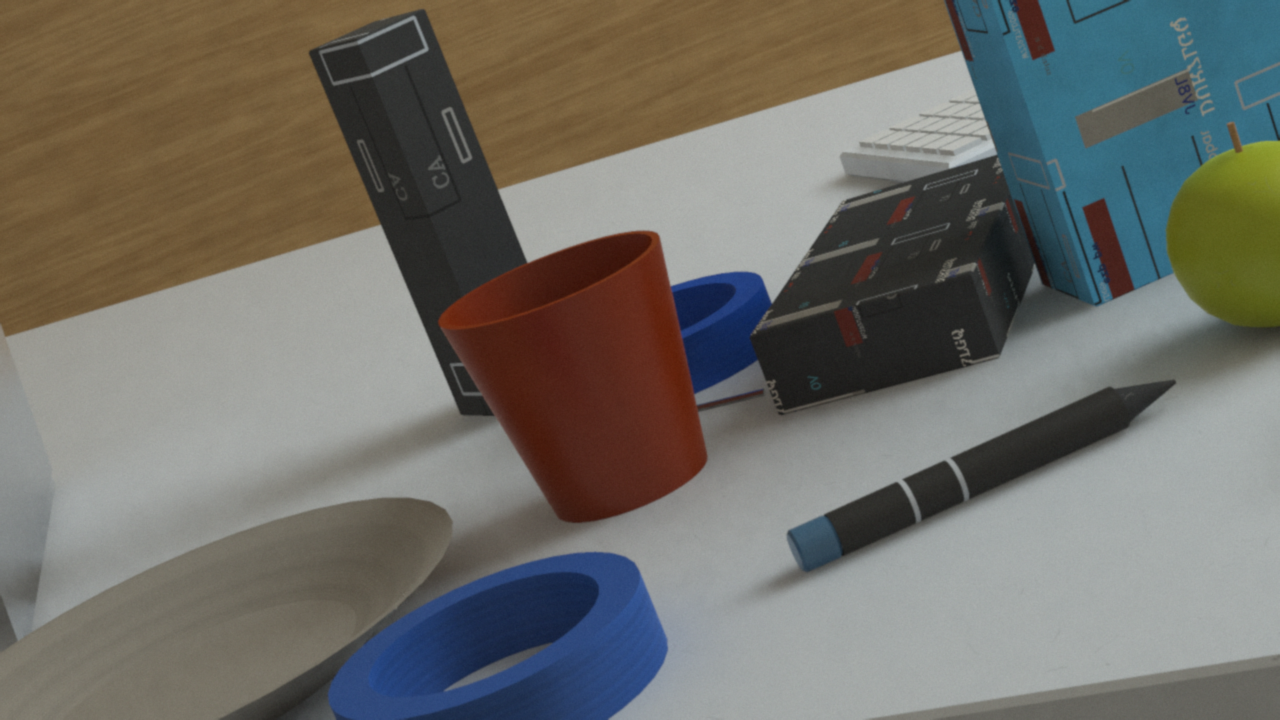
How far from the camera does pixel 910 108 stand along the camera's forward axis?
134.2 centimetres

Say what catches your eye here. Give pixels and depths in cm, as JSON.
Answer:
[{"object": "box", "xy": [421, 172], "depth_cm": 99.6}, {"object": "cup", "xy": [587, 374], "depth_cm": 81.4}]

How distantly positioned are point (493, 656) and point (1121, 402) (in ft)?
0.711

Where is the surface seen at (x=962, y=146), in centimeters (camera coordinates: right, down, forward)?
(15.7, -10.4, 111.8)

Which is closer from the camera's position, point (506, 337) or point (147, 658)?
point (506, 337)

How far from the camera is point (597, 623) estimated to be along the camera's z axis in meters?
0.672

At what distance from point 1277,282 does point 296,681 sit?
1.117ft

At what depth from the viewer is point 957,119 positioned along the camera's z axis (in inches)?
46.46

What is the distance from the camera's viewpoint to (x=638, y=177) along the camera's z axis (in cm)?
145.9

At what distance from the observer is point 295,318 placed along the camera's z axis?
1.442 metres

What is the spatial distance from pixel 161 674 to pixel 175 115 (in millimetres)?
2903

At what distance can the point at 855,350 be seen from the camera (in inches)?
33.78

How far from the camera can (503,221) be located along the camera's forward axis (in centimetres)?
102.0

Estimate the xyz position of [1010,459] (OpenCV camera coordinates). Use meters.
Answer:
(0.116, 0.031, 0.717)

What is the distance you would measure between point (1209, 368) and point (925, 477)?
110mm

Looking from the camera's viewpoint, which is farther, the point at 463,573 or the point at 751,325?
the point at 751,325

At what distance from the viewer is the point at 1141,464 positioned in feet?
2.286

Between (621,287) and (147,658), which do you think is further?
(147,658)
